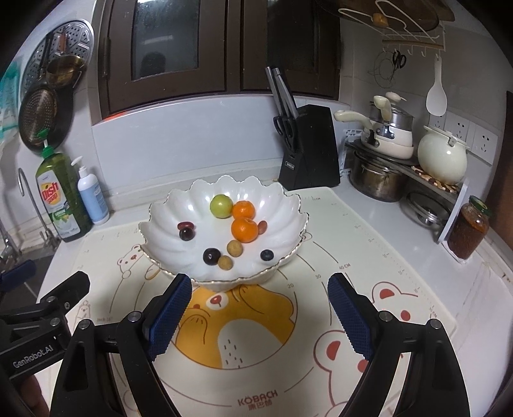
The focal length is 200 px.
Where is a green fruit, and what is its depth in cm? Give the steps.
Location: (221, 204)
Edge pixels: (218, 217), (223, 194)
Span in the image = sqrt((223 - 218)^2 + (217 - 194)^2) = 24 px
Real span: about 4.8 cm
Distance = focal length * real span / span in the image = 200 * 4.8 / 24 = 40.0 cm
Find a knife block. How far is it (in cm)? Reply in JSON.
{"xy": [308, 167], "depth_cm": 47.9}
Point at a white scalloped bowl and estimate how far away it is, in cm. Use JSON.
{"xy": [175, 255], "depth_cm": 31.6}
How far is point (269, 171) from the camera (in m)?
0.571
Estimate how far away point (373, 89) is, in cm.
49.4
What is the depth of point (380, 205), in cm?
48.6
